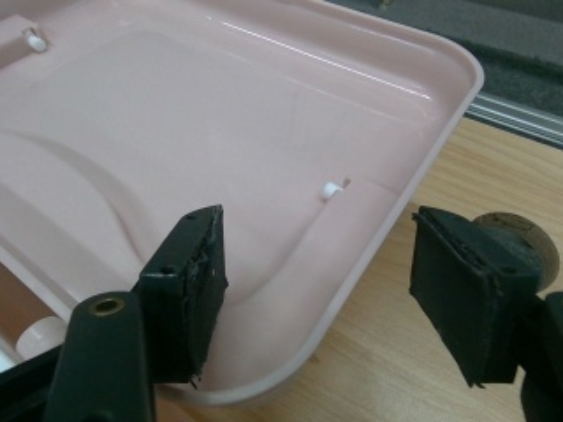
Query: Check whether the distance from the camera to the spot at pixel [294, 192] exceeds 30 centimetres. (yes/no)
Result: No.
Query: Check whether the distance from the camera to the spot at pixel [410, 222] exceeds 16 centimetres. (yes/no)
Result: Yes.
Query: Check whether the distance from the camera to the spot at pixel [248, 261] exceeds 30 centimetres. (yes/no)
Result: No.
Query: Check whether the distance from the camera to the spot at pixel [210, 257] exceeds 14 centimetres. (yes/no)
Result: No.
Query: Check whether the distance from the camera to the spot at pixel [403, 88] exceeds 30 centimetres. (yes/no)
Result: No.
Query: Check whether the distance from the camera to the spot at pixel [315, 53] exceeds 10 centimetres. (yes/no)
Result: Yes.
